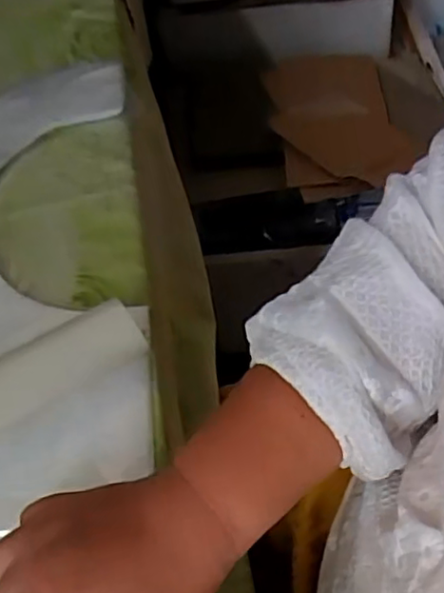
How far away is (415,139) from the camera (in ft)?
3.447

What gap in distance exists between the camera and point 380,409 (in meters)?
0.317

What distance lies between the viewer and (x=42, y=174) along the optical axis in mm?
546

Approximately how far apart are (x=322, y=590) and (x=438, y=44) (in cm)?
118.5

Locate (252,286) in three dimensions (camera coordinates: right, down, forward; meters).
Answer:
(0.052, -0.009, 0.995)

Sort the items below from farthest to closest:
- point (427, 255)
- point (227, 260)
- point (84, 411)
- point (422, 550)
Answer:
point (227, 260) > point (84, 411) > point (427, 255) > point (422, 550)

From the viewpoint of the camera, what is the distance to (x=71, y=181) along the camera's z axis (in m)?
0.538

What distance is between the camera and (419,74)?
1.121 metres

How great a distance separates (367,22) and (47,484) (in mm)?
1063

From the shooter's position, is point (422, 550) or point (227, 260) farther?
point (227, 260)

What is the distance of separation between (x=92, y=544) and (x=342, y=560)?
0.183 m

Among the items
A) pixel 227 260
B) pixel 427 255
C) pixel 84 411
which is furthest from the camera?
pixel 227 260

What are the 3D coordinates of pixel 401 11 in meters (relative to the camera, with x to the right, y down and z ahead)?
(0.343, -0.515, 1.242)

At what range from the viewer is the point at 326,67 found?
105.7 cm

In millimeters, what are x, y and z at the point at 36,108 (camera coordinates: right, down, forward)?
(-140, -141, 576)

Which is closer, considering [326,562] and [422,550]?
[422,550]

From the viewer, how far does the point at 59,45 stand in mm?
635

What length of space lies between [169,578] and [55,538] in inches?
2.50

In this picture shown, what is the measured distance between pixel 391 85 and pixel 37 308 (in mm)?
799

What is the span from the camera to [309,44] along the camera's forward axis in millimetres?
1180

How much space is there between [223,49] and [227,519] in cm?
98.6

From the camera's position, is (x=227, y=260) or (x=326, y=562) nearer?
(x=326, y=562)

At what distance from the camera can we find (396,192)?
0.339m
